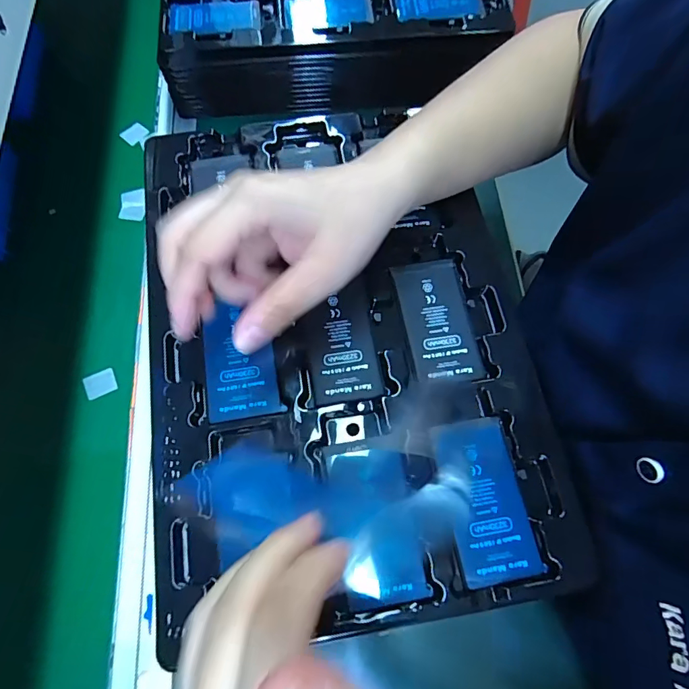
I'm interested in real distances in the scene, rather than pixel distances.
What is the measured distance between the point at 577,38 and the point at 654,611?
33.6 cm

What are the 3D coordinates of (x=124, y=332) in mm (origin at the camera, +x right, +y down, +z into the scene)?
(-187, -11, 392)

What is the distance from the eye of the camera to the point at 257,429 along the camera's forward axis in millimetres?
267

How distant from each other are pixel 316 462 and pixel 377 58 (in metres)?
0.381

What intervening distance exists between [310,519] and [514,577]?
0.434ft

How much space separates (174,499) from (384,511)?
11.4 centimetres

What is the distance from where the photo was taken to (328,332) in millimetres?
289

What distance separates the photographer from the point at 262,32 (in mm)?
428

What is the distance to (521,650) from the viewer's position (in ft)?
1.080

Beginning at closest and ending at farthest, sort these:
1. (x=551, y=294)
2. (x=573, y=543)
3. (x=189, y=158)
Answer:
(x=573, y=543), (x=551, y=294), (x=189, y=158)

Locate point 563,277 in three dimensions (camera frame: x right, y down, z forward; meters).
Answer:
(0.135, -0.042, 0.285)

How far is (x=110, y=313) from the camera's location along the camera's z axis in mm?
408

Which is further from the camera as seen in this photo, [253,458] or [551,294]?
[551,294]

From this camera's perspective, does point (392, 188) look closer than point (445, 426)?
Yes

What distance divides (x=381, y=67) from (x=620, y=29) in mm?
238

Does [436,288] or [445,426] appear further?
[436,288]

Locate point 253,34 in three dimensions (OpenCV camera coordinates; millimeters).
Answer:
(-84, -286, 425)

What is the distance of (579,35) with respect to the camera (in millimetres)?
302

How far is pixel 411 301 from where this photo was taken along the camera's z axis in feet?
0.980

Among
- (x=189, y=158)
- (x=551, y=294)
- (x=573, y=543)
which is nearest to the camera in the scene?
(x=573, y=543)

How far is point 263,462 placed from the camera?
0.263 meters

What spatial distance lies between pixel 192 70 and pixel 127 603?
0.451m

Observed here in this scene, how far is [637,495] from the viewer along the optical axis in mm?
217
